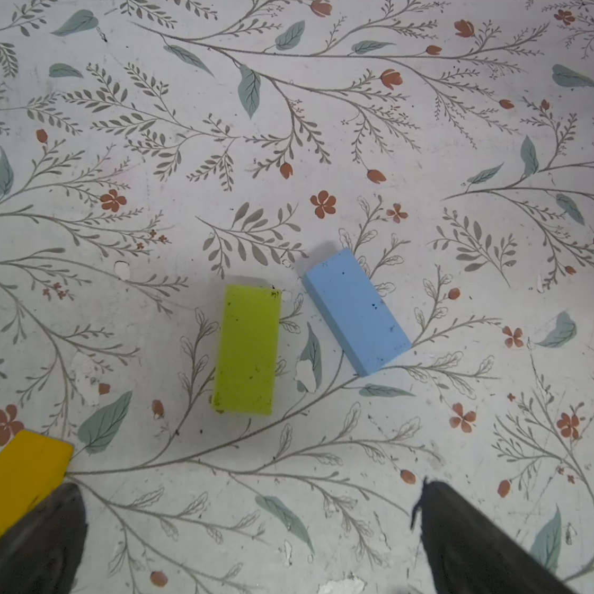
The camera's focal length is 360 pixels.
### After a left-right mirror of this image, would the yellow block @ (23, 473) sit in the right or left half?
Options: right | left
right

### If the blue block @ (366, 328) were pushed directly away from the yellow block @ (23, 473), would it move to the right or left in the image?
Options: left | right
right

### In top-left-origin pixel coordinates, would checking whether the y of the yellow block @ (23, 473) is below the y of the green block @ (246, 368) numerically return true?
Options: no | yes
no

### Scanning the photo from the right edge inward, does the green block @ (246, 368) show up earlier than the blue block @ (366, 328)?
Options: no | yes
no

